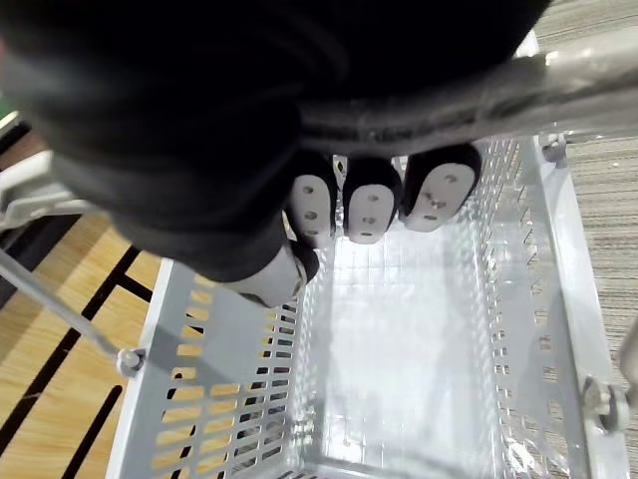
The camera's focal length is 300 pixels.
Input: Along the viewing direction, how far away is the spot at pixel (x=161, y=221)?
Output: 6.1 cm
Input: Could you work out the distance between the spot at pixel (x=52, y=213) and the spot at pixel (x=288, y=444)?
Output: 33.0 cm
Input: How far away does the spot at pixel (x=52, y=213) sit from the point where this was shot?
Output: 10.6 cm
